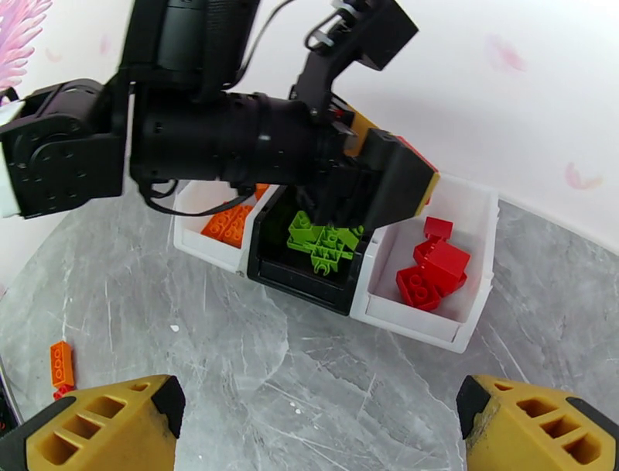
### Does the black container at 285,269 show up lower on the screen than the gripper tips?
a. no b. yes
a

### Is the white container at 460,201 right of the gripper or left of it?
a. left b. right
b

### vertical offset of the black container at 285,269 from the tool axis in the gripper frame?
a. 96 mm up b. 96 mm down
b

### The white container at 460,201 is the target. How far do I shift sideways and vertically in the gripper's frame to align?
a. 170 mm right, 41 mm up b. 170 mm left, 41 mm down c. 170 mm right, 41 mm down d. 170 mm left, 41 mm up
c

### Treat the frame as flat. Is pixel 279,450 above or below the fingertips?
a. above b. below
b

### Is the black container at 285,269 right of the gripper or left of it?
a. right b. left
b

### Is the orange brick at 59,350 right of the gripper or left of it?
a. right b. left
b

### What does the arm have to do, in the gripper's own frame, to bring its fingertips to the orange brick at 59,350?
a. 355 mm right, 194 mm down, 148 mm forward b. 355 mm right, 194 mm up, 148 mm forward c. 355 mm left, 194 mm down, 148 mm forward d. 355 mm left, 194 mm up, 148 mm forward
c

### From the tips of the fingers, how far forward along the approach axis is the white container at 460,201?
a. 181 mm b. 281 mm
b

